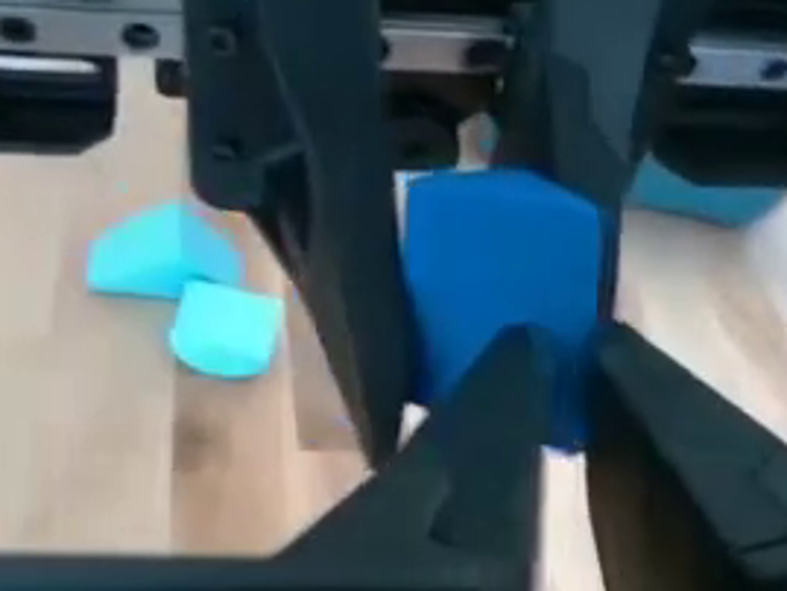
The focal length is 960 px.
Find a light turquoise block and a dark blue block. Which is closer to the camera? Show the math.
Light turquoise block: at (226, 329), depth ≈ 34.6 cm
Dark blue block: at (504, 241), depth ≈ 11.3 cm
Depths: 11.3 < 34.6
Answer: dark blue block
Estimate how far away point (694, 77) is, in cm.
18.5
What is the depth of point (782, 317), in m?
0.500
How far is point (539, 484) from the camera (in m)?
0.071
